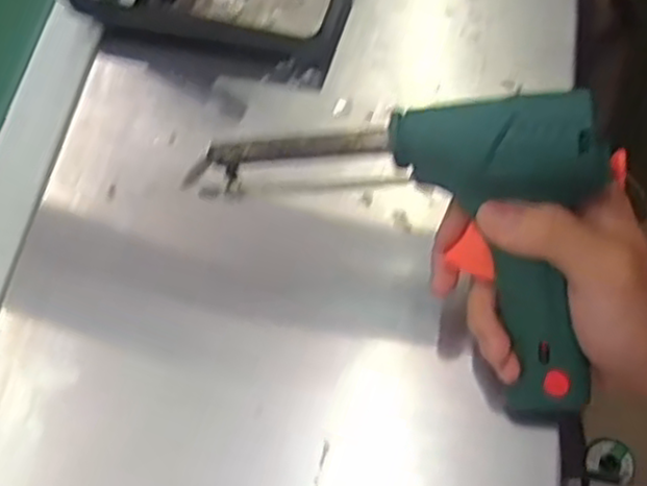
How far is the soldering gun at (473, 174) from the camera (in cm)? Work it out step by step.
Edge pixels: (230, 139), (580, 413)
Physical size ≈ 20.3 cm
Apparent size = √((580 − 230)² + (413 − 139)²) = 444 px
Focal length ≈ 760 px
Depth = focal length × physical size / apparent size = 760 × 20.3 / 444 = 34.7 cm
